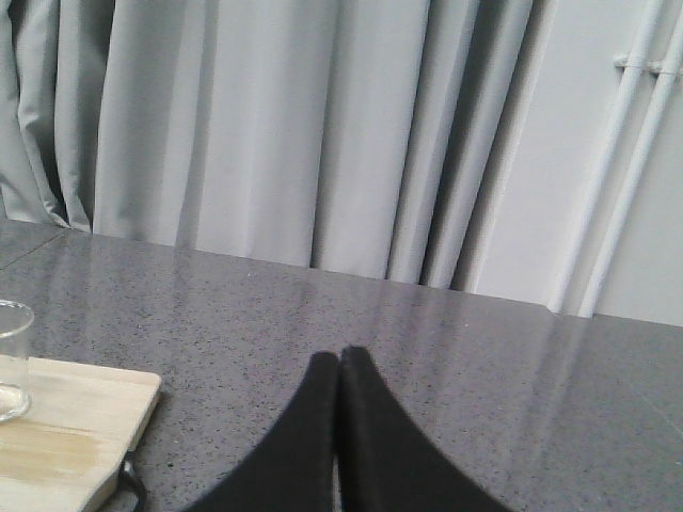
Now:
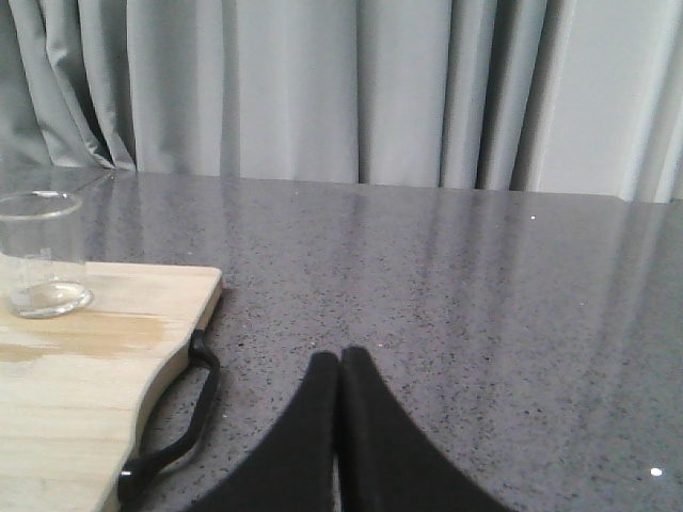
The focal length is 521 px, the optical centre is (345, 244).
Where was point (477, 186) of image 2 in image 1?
[421, 281]
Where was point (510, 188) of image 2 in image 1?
[451, 286]
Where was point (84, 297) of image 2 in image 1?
[22, 404]
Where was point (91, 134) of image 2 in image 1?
[50, 194]
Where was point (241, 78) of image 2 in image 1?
[209, 156]
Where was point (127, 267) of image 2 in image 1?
[68, 366]
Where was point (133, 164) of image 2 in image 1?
[89, 226]
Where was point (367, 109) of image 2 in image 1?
[325, 199]
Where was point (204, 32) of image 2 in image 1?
[178, 111]
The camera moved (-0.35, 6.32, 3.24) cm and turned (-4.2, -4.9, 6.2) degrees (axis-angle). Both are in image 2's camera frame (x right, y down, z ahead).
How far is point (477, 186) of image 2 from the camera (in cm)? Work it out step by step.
Match in image 1: (421, 281)
Lens distortion: small
With the camera's turn undone = (421, 281) rotated by (4.2, 4.9, -6.2) degrees = (468, 232)
Disparity in y = 232 - 186 = 46 px
Pixels from centre = 232 - 244 = -12 px
Depth = (focal length × move down - pixels from centre × move ahead) / disparity = (521 × 6.32 - (-12) × 3.24) / 46 = (3292.72 - (-38.88)) / 46 = 3331.6 / 46 = 72.4 cm
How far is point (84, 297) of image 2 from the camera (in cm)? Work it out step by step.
Match in image 1: (22, 404)
Lens distortion: small
With the camera's turn undone = (22, 404) rotated by (4.2, 4.9, -6.2) degrees = (102, 386)
Disparity in y = 386 - 297 = 89 px
Pixels from centre = 386 - 244 = 142 px
Depth = (focal length × move down - pixels from centre × move ahead) / disparity = (521 × 6.32 - 142 × 3.24) / 89 = (3292.72 - 460.08) / 89 = 2832.64 / 89 = 31.8 cm
